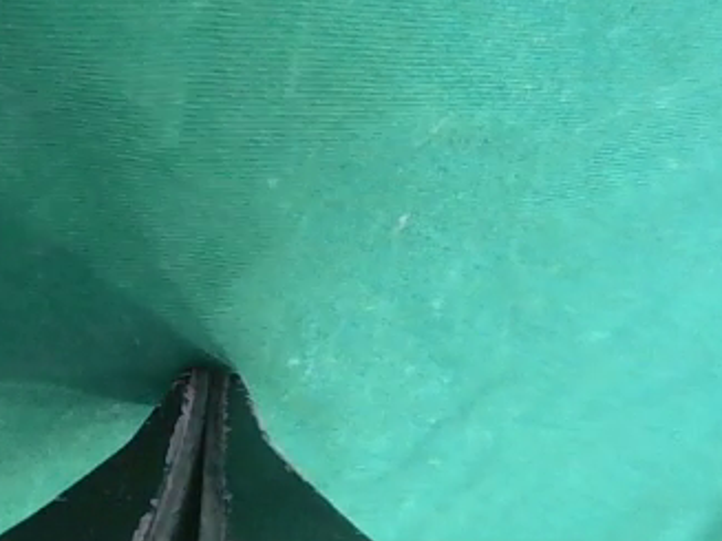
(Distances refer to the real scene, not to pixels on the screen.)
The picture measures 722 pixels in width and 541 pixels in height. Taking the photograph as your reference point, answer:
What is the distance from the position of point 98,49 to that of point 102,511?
0.05m

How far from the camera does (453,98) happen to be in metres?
0.12

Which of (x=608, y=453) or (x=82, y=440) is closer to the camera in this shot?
(x=82, y=440)

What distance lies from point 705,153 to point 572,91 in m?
0.04

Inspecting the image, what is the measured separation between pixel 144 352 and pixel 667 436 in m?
0.15

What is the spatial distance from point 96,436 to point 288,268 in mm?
43

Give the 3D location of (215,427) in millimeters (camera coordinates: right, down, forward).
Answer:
(-19, 21, 112)

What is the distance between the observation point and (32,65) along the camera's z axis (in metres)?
0.09

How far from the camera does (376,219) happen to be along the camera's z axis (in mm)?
134

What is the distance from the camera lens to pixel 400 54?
0.12m

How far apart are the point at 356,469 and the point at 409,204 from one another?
0.226ft

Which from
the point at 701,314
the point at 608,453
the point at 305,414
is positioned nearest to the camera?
the point at 305,414

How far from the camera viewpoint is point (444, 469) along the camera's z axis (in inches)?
7.63

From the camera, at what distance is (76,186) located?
0.11 meters

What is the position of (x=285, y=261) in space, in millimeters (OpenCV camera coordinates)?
(-12, -1, 131)

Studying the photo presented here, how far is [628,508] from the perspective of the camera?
0.816 ft

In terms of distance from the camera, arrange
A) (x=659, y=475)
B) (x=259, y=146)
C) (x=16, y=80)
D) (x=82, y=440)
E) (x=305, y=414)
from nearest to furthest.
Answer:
(x=16, y=80) < (x=259, y=146) < (x=82, y=440) < (x=305, y=414) < (x=659, y=475)

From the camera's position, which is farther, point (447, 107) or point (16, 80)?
point (447, 107)

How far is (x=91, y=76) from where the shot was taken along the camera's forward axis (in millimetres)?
99

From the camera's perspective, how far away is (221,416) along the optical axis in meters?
0.12

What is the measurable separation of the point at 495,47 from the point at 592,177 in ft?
0.12

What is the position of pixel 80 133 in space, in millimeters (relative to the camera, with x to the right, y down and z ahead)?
(-34, -17, 103)

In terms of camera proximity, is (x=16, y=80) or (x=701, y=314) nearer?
(x=16, y=80)
